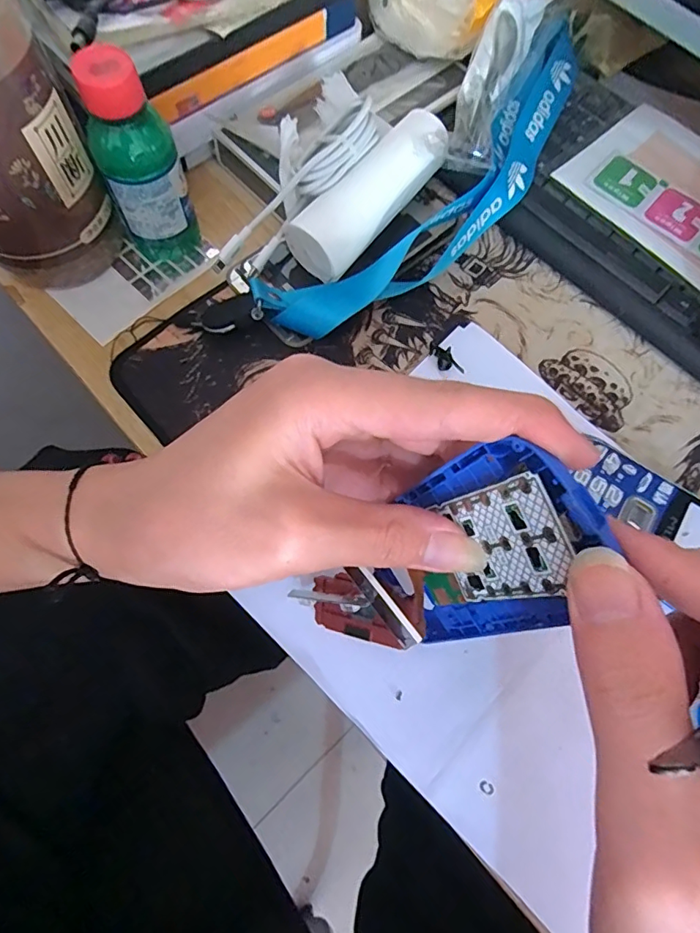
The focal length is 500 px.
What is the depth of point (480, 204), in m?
0.30
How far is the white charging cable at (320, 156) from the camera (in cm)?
29.3
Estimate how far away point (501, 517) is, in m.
0.17
